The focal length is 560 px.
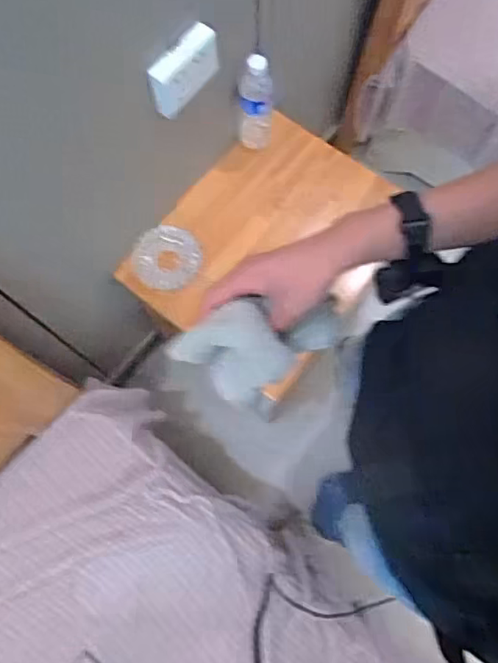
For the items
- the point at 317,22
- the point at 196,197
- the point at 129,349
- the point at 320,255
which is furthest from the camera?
the point at 317,22

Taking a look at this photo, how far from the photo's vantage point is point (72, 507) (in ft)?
3.37

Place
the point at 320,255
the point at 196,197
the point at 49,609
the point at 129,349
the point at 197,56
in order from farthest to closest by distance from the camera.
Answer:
the point at 129,349, the point at 196,197, the point at 49,609, the point at 197,56, the point at 320,255

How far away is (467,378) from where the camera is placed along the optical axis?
1.470 feet

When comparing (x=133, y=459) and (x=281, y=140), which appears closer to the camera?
(x=133, y=459)

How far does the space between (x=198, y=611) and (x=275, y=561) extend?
15.5 centimetres

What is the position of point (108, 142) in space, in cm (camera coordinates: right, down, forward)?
(-26.9, -36.3, 104.1)

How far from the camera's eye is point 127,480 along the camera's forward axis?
40.65 inches

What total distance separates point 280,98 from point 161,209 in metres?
0.89

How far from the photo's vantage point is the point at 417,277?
51.1 cm

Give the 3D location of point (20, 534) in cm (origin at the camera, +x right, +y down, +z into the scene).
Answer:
(-40.2, 35.2, 101.7)

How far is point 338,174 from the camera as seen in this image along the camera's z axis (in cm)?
115.0

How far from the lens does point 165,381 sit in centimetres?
171.5

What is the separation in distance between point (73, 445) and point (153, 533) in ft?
0.70

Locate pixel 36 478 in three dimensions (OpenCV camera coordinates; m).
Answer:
(-0.380, 0.259, 1.027)

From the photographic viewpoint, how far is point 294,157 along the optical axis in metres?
1.16

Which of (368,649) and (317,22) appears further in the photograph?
(317,22)

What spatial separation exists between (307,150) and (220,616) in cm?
91.1

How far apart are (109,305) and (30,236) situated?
0.24m

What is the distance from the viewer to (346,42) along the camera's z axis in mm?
1723

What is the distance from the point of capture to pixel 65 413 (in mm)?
1058

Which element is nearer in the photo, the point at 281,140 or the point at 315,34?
the point at 281,140

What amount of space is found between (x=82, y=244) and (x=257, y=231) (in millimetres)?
348
